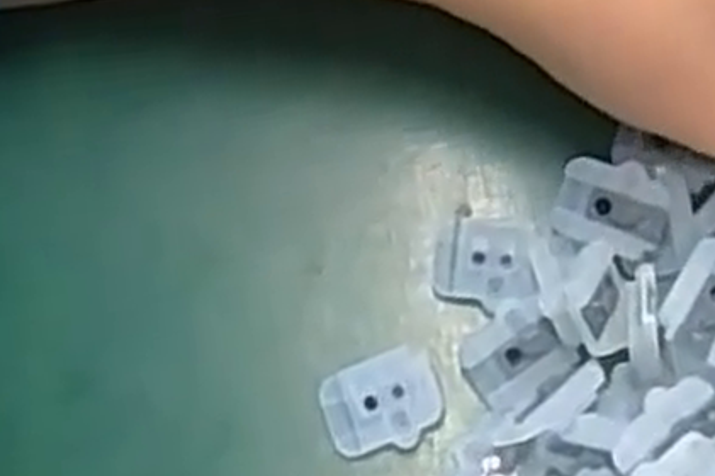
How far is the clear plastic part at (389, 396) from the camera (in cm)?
24.1
